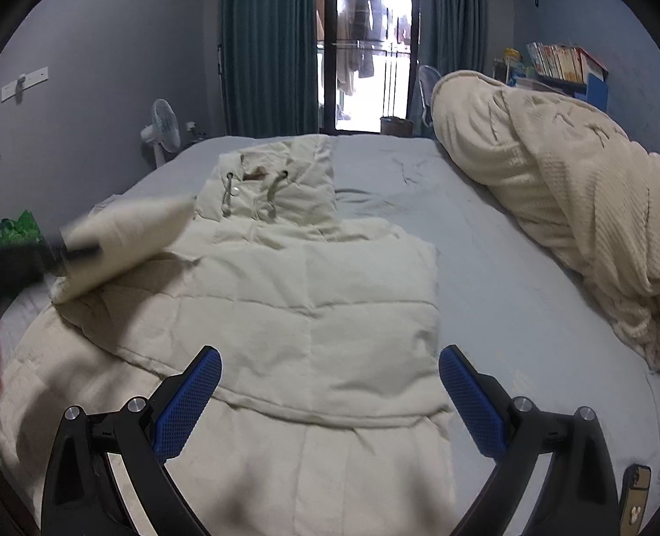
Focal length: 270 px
### Point to the bed.
(496, 260)

### Give the 3D distance separating the point at (235, 58) and the point at (372, 142). No need to be exact.
192 cm

### Give the pixel coordinates of the rolled cream blanket.
(548, 165)

### Which of the point at (464, 89) and the point at (112, 253) is the camera farther from?
The point at (464, 89)

### closer one? the point at (408, 147) / the cream padded coat seen at (314, 303)
The cream padded coat seen at (314, 303)

